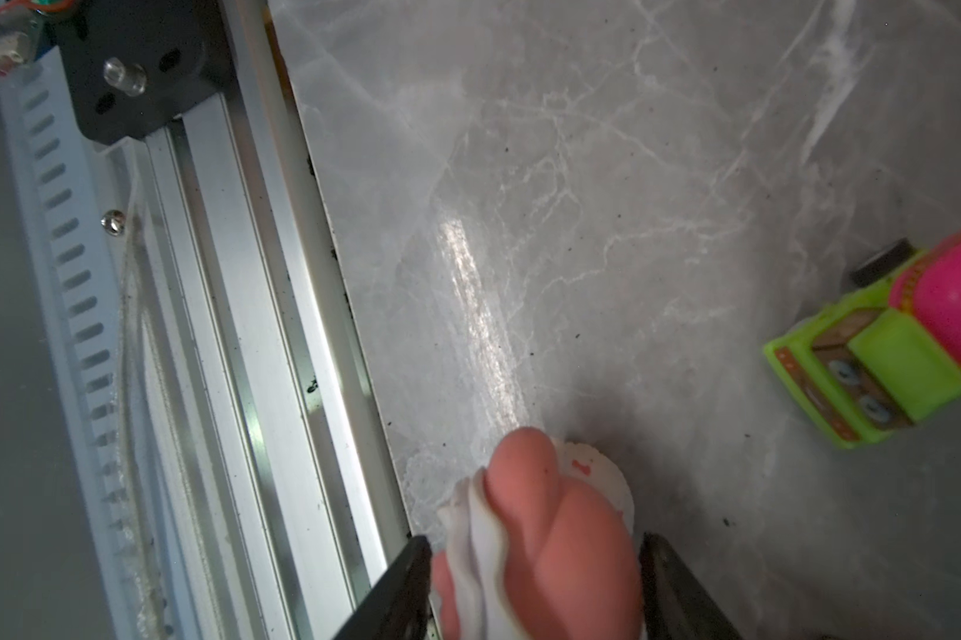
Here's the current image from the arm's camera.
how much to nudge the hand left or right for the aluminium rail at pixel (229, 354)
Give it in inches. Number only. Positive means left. +5
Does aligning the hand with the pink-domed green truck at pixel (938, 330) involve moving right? Yes
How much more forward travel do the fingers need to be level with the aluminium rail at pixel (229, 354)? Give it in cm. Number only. 7
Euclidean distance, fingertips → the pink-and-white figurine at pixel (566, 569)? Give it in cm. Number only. 2
